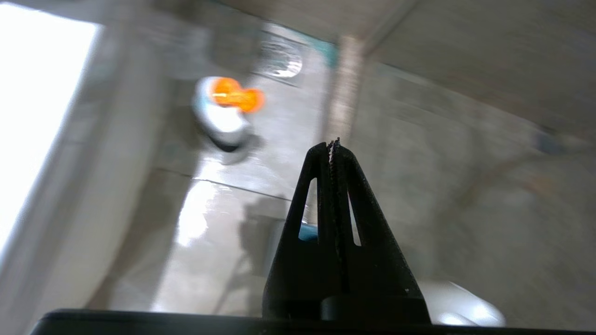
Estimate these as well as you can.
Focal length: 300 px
1. Guess how far the cleaner bottle at (x=226, y=111) is from the lens. Round it. Tell me briefly.
About 0.34 m.
2. Does the camera see the point at (x=440, y=138) from a shorter distance than the point at (x=9, y=148)?
Nope.
3. Please report the distance between the lens and the point at (x=212, y=174). Round it. Answer in a sentence.
It's about 0.58 m away.
